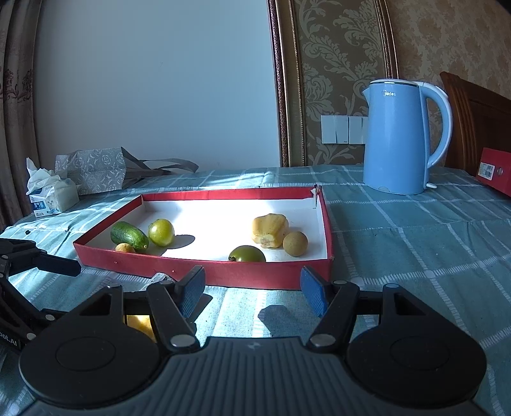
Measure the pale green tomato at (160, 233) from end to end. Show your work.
True size ~ 3.4 cm
Endpoints: (152, 242), (171, 223)
Apparent size = sqrt((171 - 152)**2 + (242 - 223)**2) = 27 px
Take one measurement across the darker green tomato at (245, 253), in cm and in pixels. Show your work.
True size ~ 3.1 cm
Endpoints: (230, 253), (263, 253)
Apparent size = 263 - 230 = 33 px
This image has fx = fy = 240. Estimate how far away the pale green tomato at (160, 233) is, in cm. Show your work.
Distance = focal length * true size / apparent size = 240 * 3.4 / 27 = 30.2 cm
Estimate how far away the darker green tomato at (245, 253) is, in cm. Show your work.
Distance = focal length * true size / apparent size = 240 * 3.1 / 33 = 22.5 cm
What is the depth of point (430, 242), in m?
0.249
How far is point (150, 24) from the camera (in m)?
0.640
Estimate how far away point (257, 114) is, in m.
0.722
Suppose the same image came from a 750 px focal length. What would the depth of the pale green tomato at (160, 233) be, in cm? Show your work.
Distance = focal length * true size / apparent size = 750 * 3.4 / 27 = 94.4 cm
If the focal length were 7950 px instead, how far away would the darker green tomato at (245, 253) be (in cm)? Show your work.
Distance = focal length * true size / apparent size = 7950 * 3.1 / 33 = 746.8 cm
